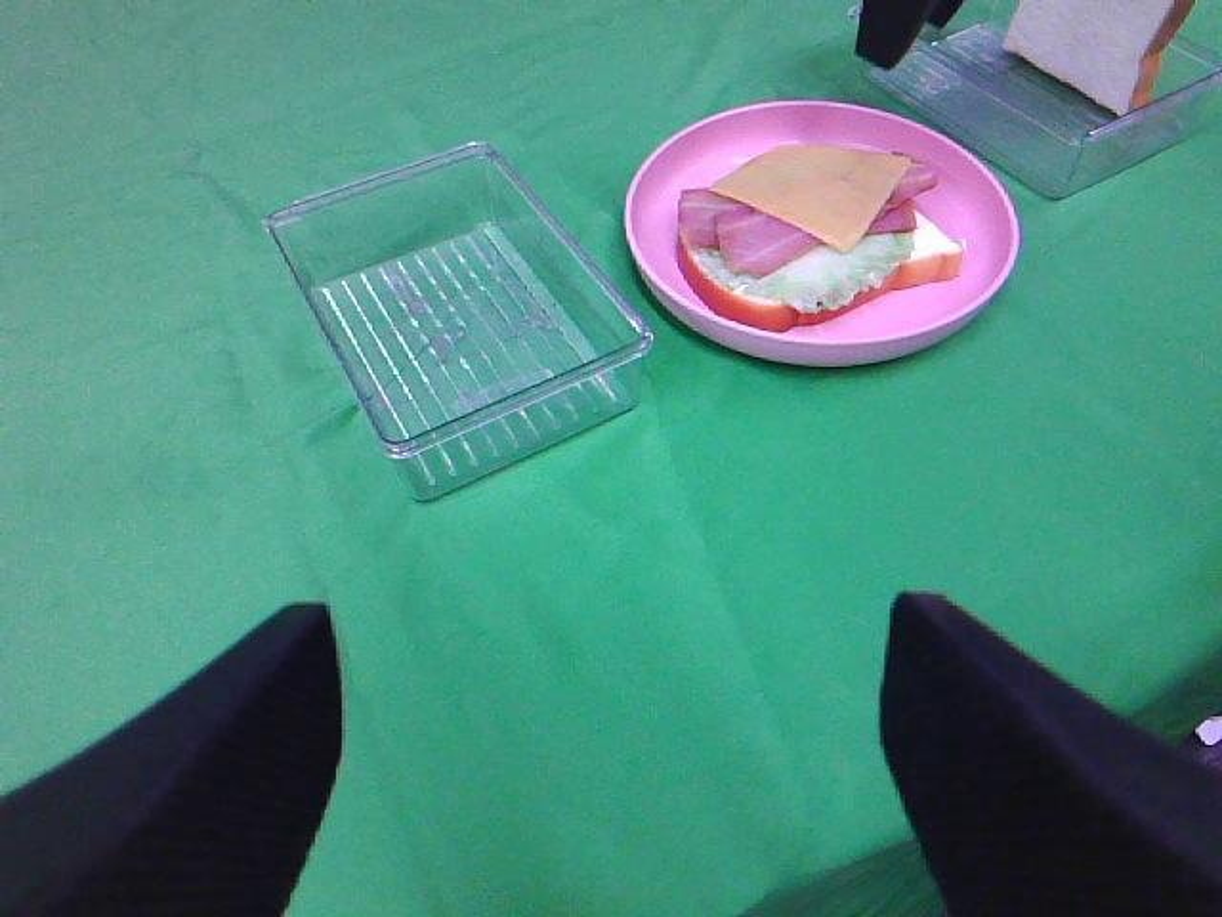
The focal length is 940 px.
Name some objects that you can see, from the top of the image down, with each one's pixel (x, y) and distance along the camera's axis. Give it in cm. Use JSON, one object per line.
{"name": "clear plastic container", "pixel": [961, 77], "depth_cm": 59.0}
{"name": "cheese slice", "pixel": [833, 195], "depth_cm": 51.6}
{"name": "pink plate", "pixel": [969, 203], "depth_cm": 53.8}
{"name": "ham slice", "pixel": [749, 239], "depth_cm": 50.3}
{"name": "bread slice", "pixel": [934, 256], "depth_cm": 50.4}
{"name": "clear plastic container", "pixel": [474, 335], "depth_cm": 50.6}

